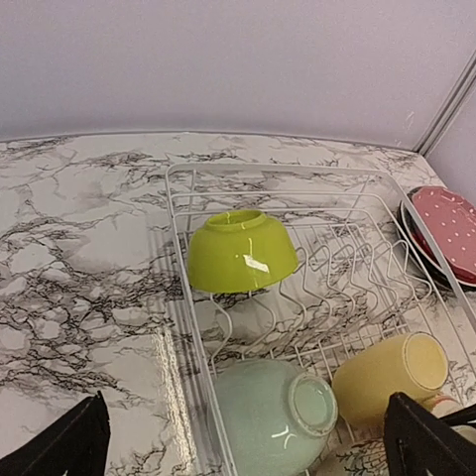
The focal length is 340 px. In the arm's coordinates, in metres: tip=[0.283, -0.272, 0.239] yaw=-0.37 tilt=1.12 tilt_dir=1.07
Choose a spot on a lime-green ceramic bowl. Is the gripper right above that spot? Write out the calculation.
Lime-green ceramic bowl: pixel (241, 252)
Where the gripper would land: (181, 452)
Gap right in the image ≈ 0.029 m
Gap up in the image ≈ 0.156 m
Image right, in the arm's axes = (cos(yaw), sin(yaw)) = (cos(-0.37), sin(-0.37)) = (0.932, -0.362)
Image up, in the arm's axes = (-sin(yaw), cos(yaw)) = (0.362, 0.932)
Move = gap right · image right + gap up · image up = 0.029 · (0.932, -0.362) + 0.156 · (0.362, 0.932) = (0.084, 0.135) m
Goal = tip + move = (0.283, -0.272) + (0.084, 0.135) = (0.367, -0.137) m
Distance to move = √(0.084² + 0.135²) = 0.159 m
Lined up (within 0.02 m)? 0.159 ≥ 0.02, so no
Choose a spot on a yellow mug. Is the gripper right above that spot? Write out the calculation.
Yellow mug: pixel (407, 362)
Where the gripper would land: (181, 452)
Gap right in the image ≈ 0.163 m
Gap up in the image ≈ 0.057 m
Image right, in the arm's axes = (cos(yaw), sin(yaw)) = (cos(-0.37), sin(-0.37)) = (0.932, -0.362)
Image up, in the arm's axes = (-sin(yaw), cos(yaw)) = (0.362, 0.932)
Move = gap right · image right + gap up · image up = 0.163 · (0.932, -0.362) + 0.057 · (0.362, 0.932) = (0.173, -0.006) m
Goal = tip + move = (0.283, -0.272) + (0.173, -0.006) = (0.456, -0.278) m
Distance to move = √(0.173² + (-0.006)²) = 0.173 m
Lined up (within 0.02 m)? 0.173 ≥ 0.02, so no
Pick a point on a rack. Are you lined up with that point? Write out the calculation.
Rack: pixel (360, 288)
Where the gripper would land: (181, 452)
Gap right in the image ≈ 0.227 m
Gap up in the image ≈ 0.211 m
Image right, in the arm's axes = (cos(yaw), sin(yaw)) = (cos(-0.37), sin(-0.37)) = (0.932, -0.362)
Image up, in the arm's axes = (-sin(yaw), cos(yaw)) = (0.362, 0.932)
Move = gap right · image right + gap up · image up = 0.227 · (0.932, -0.362) + 0.211 · (0.362, 0.932) = (0.288, 0.114) m
Goal = tip + move = (0.283, -0.272) + (0.288, 0.114) = (0.571, -0.158) m
Distance to move = √(0.288² + 0.114²) = 0.310 m
Lined up (within 0.02 m)? 0.310 ≥ 0.02, so no
